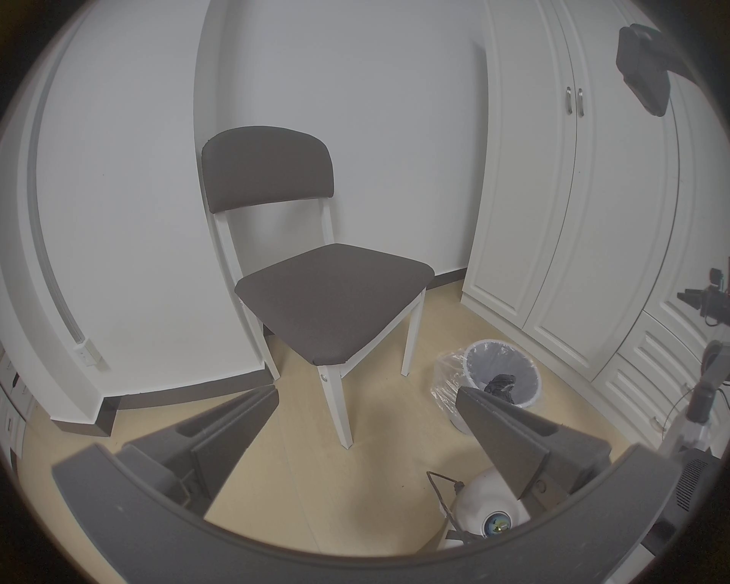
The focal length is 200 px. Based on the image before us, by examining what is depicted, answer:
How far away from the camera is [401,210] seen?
891 millimetres

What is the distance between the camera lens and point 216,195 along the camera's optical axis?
340mm

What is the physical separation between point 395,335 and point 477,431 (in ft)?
2.785

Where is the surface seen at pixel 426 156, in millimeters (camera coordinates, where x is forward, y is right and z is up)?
(797, 298, 653)

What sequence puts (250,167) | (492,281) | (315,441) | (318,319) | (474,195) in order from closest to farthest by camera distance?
(318,319)
(250,167)
(315,441)
(492,281)
(474,195)

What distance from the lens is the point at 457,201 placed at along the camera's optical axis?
1.010m

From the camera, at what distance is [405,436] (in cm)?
50.9

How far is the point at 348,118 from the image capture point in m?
0.592

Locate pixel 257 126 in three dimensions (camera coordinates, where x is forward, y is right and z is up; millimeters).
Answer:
(362, -270, 418)

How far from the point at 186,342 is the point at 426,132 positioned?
1.256 metres

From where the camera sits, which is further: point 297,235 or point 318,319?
point 297,235

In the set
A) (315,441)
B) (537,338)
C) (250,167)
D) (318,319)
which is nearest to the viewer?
(318,319)

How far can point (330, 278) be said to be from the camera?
1.410ft

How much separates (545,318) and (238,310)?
113.4 centimetres

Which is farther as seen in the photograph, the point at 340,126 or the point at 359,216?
the point at 359,216

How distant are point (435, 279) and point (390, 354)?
0.657 m

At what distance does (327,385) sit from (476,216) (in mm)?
1332

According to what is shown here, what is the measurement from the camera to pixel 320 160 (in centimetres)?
52.3

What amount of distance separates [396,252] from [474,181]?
26.78 inches

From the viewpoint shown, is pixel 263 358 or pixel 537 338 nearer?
pixel 263 358

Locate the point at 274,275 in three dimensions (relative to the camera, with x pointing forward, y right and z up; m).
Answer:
(0.447, -0.218, 0.041)

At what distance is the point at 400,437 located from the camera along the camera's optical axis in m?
0.506

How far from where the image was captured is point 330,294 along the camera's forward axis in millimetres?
373
